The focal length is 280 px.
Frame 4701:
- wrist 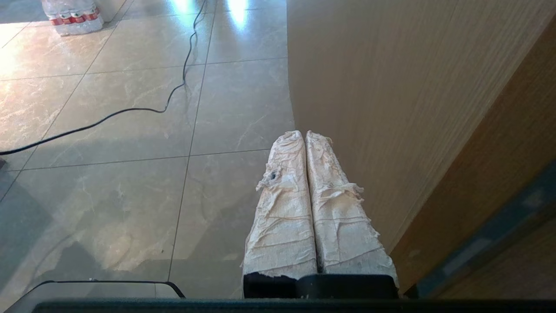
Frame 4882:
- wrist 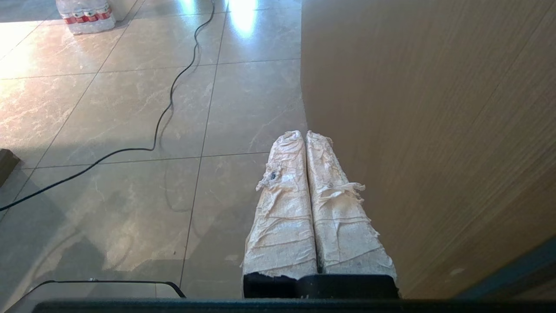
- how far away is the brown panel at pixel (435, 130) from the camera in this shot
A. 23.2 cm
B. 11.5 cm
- A
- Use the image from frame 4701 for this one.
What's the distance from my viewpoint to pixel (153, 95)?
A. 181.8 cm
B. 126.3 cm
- B
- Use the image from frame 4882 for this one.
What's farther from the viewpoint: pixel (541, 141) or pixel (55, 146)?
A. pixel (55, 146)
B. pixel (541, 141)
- A
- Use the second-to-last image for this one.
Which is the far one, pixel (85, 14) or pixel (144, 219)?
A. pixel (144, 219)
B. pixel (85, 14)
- B
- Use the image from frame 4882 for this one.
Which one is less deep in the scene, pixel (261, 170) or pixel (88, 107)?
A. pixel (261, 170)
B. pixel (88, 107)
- A
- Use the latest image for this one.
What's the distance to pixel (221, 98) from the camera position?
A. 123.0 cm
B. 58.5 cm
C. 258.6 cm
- A
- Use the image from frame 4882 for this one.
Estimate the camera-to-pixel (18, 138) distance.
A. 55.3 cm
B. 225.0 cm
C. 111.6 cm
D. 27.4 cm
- C
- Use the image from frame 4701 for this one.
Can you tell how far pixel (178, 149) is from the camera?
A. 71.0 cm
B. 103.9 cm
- B
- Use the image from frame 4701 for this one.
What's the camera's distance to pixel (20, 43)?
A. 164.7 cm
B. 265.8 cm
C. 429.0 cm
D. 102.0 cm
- A
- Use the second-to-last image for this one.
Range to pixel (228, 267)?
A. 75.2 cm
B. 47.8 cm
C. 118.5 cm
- A
